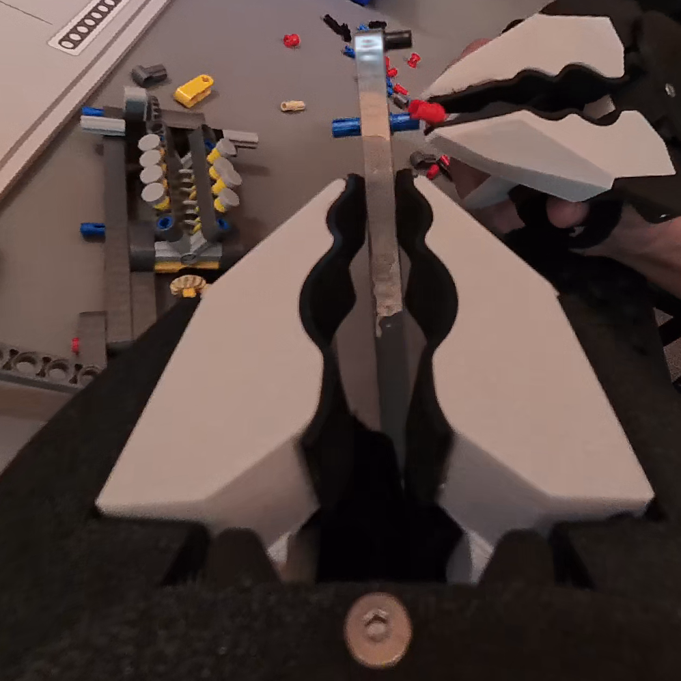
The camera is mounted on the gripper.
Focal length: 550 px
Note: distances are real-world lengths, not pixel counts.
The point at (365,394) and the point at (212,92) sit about 18 cm from each other.
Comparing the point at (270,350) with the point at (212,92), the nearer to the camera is the point at (270,350).
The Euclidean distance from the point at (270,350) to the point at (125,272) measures 14 cm.
